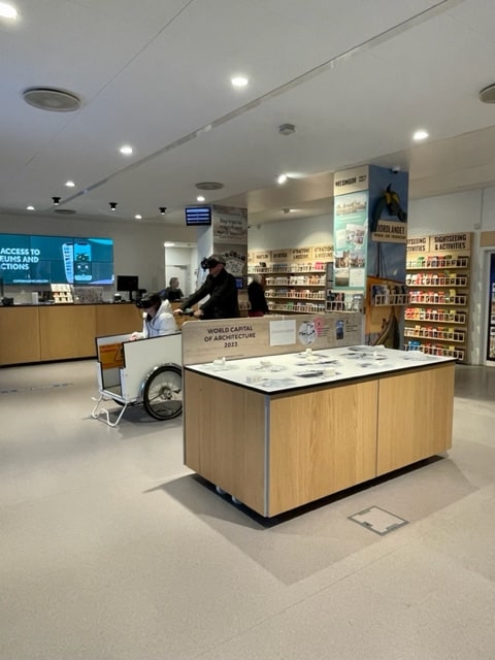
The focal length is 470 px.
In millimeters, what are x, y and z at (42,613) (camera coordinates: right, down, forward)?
(-942, 1302, 2148)

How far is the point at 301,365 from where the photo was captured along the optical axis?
3559mm

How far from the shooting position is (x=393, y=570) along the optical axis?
8.07 feet

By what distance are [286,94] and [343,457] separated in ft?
9.15

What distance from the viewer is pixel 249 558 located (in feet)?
8.44

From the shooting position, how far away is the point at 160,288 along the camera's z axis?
40.2 feet

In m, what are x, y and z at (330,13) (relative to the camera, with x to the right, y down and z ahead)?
(0.46, -1.74, 2.58)

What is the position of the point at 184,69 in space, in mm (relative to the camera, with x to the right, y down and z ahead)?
(-442, -1815, 3256)

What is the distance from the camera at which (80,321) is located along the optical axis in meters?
8.90

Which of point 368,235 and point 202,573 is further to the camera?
point 368,235

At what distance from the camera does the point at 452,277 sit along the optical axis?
8648 millimetres

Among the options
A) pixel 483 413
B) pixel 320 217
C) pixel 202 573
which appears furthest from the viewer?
pixel 320 217

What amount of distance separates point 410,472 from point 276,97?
126 inches

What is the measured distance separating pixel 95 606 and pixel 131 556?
0.42m

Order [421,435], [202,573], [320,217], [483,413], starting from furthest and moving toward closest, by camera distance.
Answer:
[320,217], [483,413], [421,435], [202,573]

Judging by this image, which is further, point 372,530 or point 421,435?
point 421,435

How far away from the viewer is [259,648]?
1.94 m

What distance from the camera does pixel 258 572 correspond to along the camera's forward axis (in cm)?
244

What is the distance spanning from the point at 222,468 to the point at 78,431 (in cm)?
221

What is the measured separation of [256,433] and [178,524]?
77cm

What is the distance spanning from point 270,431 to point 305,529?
0.67 metres

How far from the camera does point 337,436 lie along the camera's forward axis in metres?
3.15

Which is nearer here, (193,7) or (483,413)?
(193,7)
